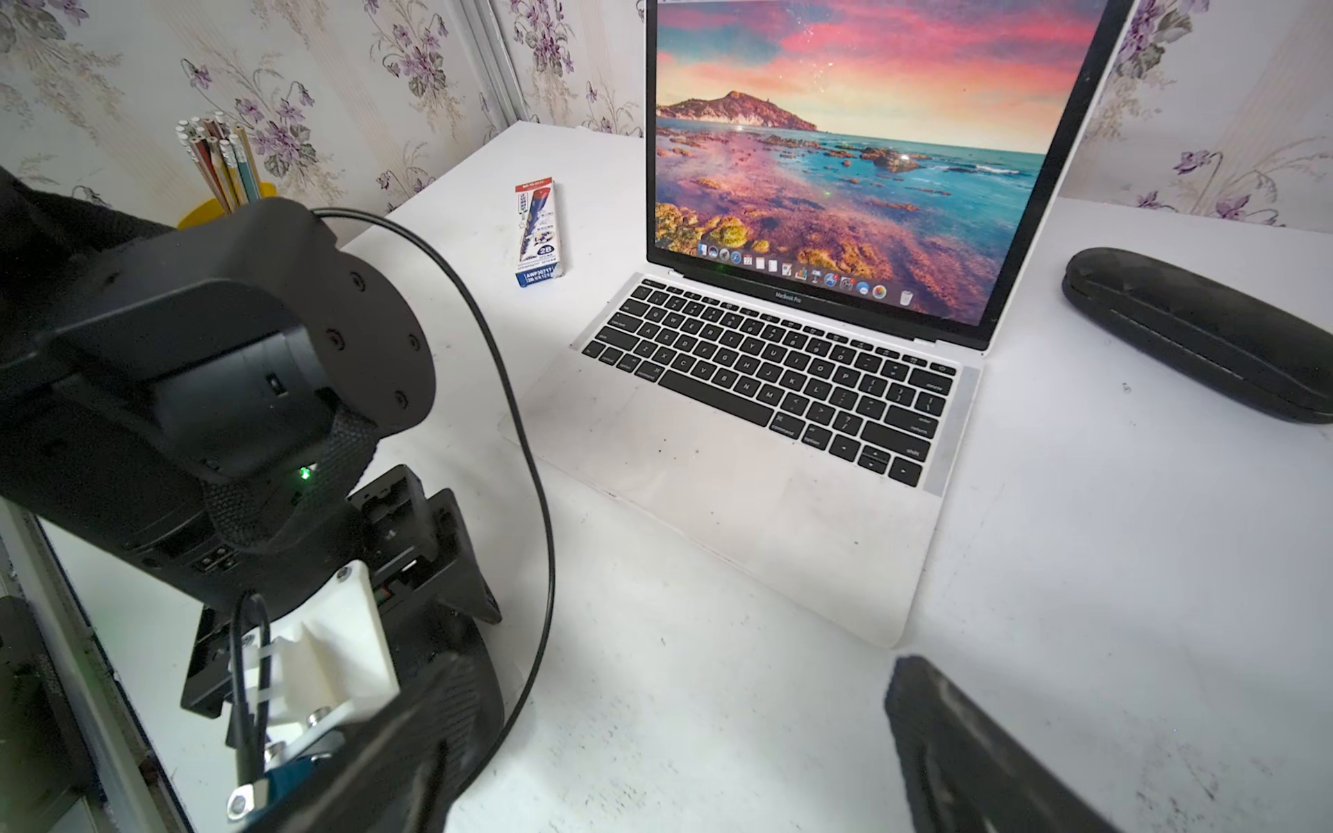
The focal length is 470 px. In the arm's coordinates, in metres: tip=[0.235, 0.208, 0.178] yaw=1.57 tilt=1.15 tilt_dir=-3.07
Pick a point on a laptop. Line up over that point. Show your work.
Laptop: pixel (761, 394)
Going straight down, the gripper lands at: (732, 762)
Offset right in the picture ≈ 0.038 m
Offset up in the picture ≈ 0.212 m
Picture right, in the arm's axes = (cos(yaw), sin(yaw)) = (cos(1.57), sin(1.57)) = (0.001, 1.000)
Picture up, in the arm's axes = (-sin(yaw), cos(yaw)) = (-1.000, 0.001)
Move = offset right × picture right + offset up × picture up = 0.038 × (0.001, 1.000) + 0.212 × (-1.000, 0.001) = (-0.212, 0.038) m
New position = tip + move = (0.235, 0.208) + (-0.212, 0.038) = (0.023, 0.246) m
Distance to move = √((-0.212)² + 0.038²) = 0.215 m
Already lined up (within 0.02 m)? 0.215 ≥ 0.02, so no
